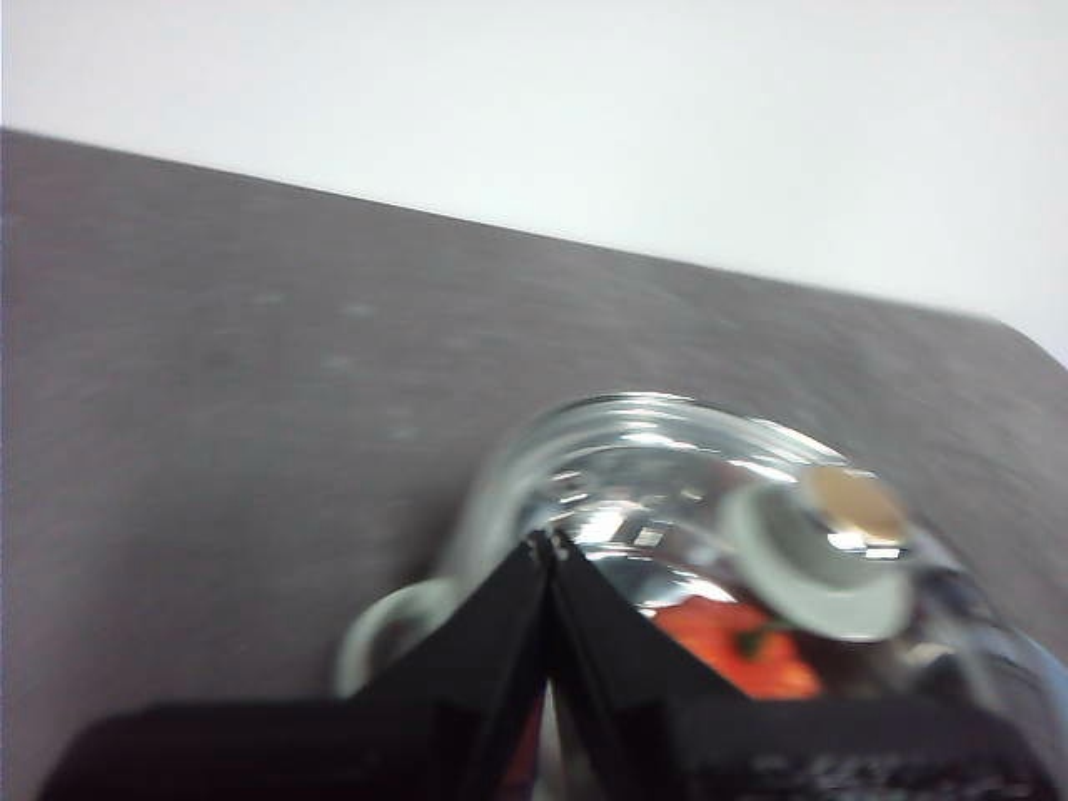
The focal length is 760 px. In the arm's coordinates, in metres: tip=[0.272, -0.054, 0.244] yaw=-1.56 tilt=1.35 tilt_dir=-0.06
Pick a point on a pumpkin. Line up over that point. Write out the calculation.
Pumpkin: pixel (736, 644)
Where the gripper would land: below the picture
Gap right in the picture ≈ 0.124 m
Gap up in the picture ≈ 0.109 m
Picture right, in the arm's axes = (cos(yaw), sin(yaw)) = (cos(-1.56), sin(-1.56)) = (0.011, -1.000)
Picture up, in the arm's axes = (-sin(yaw), cos(yaw)) = (1.000, 0.011)
Move = gap right × picture right + gap up × picture up = 0.124 × (0.011, -1.000) + 0.109 × (1.000, 0.011) = (0.110, -0.123) m
Goal = tip + move = (0.272, -0.054) + (0.110, -0.123) = (0.382, -0.177) m
Distance to move = √(0.110² + (-0.123)²) = 0.165 m
Already lined up (within 0.02 m)? 0.165 ≥ 0.02, so no
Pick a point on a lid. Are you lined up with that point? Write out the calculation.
Lid: pixel (793, 559)
Where the gripper would land: below the picture
Gap right in the picture ≈ 0.106 m
Gap up in the picture ≈ 0.086 m
Picture right, in the arm's axes = (cos(yaw), sin(yaw)) = (cos(-1.56), sin(-1.56)) = (0.011, -1.000)
Picture up, in the arm's axes = (-sin(yaw), cos(yaw)) = (1.000, 0.011)
Move = gap right × picture right + gap up × picture up = 0.106 × (0.011, -1.000) + 0.086 × (1.000, 0.011) = (0.087, -0.105) m
Goal = tip + move = (0.272, -0.054) + (0.087, -0.105) = (0.359, -0.159) m
Distance to move = √(0.087² + (-0.105)²) = 0.136 m
Lined up (within 0.02 m)? 0.136 ≥ 0.02, so no
